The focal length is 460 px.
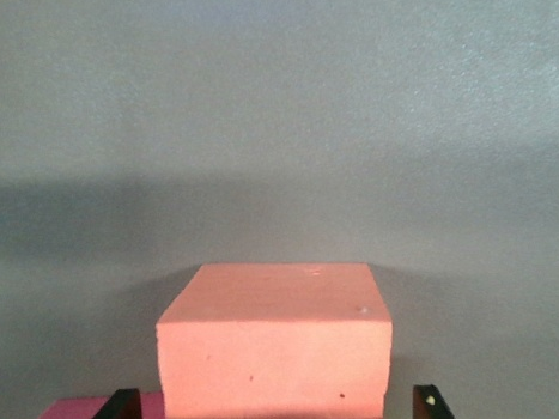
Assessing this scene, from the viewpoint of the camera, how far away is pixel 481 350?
0.579 feet

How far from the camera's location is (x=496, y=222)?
0.169m

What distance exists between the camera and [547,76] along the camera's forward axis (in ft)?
0.524

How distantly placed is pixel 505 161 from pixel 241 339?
0.116 metres

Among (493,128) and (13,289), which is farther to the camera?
(13,289)

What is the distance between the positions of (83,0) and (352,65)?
0.097 metres

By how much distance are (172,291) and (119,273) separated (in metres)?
0.022

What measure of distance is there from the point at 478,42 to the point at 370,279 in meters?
0.092

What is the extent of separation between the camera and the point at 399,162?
16.8 cm

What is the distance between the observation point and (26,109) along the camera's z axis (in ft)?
0.573

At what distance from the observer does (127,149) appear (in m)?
0.174

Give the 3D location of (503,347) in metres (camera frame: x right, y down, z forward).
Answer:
(0.089, 0.055, 0.176)

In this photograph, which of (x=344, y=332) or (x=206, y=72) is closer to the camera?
(x=344, y=332)

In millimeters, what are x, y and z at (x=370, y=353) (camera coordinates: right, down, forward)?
(24, 37, 117)

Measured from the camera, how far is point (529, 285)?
0.562ft

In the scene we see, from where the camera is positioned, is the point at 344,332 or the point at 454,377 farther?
the point at 454,377

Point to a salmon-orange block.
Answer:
[273,402]

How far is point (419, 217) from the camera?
0.170 meters
